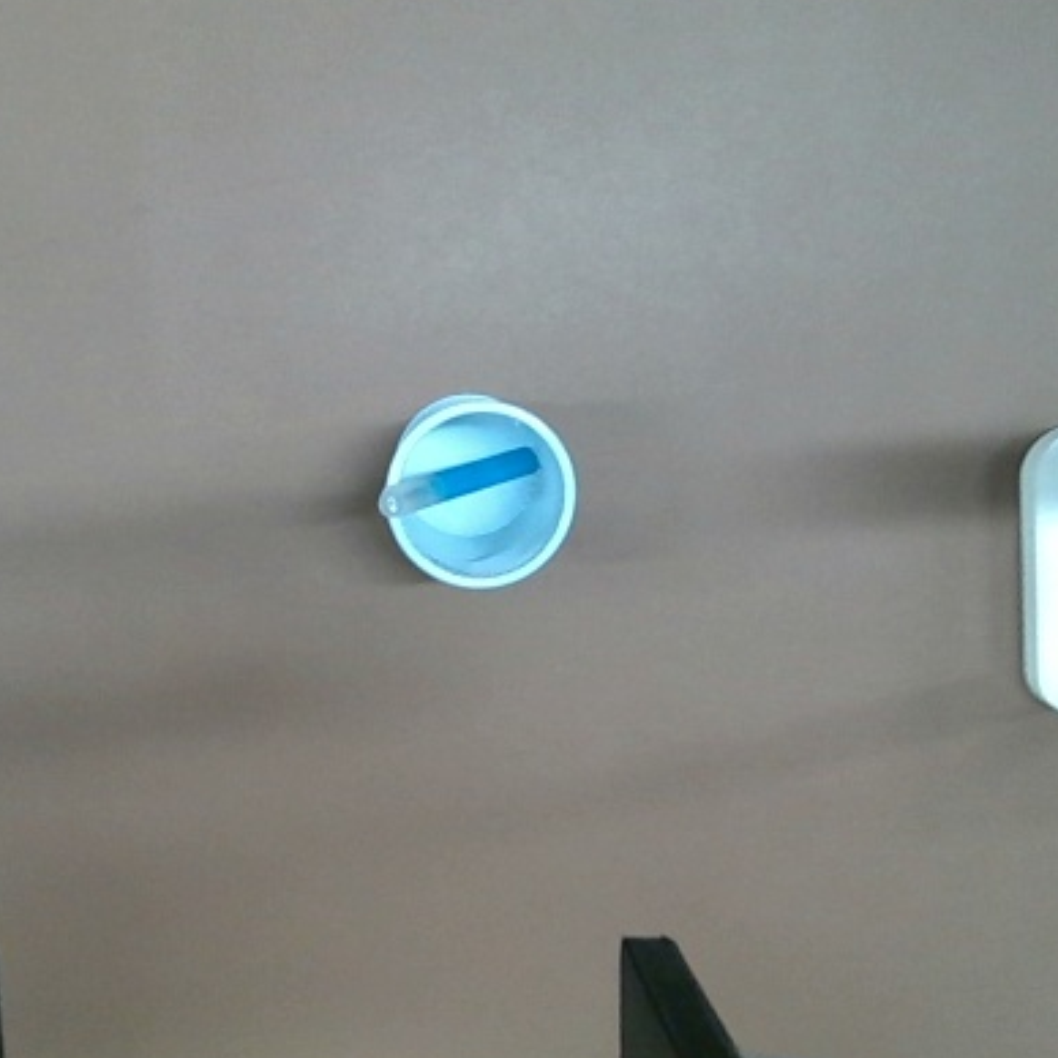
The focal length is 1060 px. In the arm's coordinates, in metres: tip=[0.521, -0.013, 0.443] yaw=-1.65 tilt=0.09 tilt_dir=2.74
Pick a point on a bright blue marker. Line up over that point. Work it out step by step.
Bright blue marker: pixel (413, 494)
Spot straight below the gripper: (374, 524)
Offset right in the image ≈ 0.021 m
Offset up in the image ≈ 0.030 m
Image right, in the arm's axes = (cos(yaw), sin(yaw)) = (cos(-1.65), sin(-1.65)) = (-0.079, -0.997)
Image up, in the arm's axes = (-sin(yaw), cos(yaw)) = (0.997, -0.079)
Move = offset right × image right + offset up × image up = 0.021 × (-0.079, -0.997) + 0.030 × (0.997, -0.079) = (0.028, -0.023) m
Target = tip + move = (0.521, -0.013) + (0.028, -0.023) = (0.549, -0.036) m
Distance to move = √(0.028² + (-0.023)²) = 0.036 m
Lined up before the move (within 0.02 m)? 0.036 ≥ 0.02, so no
